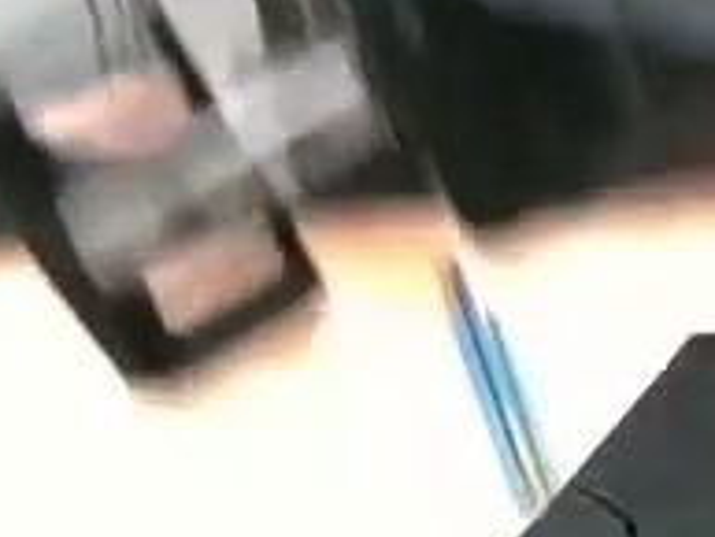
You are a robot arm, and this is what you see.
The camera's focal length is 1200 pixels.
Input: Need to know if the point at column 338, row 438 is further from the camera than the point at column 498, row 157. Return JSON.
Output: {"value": true}
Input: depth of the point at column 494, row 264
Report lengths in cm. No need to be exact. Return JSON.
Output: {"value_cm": 57}
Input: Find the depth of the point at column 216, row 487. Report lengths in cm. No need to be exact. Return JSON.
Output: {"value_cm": 48}
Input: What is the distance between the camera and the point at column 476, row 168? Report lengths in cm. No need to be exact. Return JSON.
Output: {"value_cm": 18}
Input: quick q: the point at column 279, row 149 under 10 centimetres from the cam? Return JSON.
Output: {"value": false}
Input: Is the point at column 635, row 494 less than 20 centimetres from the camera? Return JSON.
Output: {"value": true}
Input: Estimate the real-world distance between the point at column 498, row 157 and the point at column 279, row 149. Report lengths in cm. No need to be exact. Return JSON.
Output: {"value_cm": 3}
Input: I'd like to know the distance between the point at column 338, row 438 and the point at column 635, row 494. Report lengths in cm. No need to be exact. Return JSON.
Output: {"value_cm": 42}
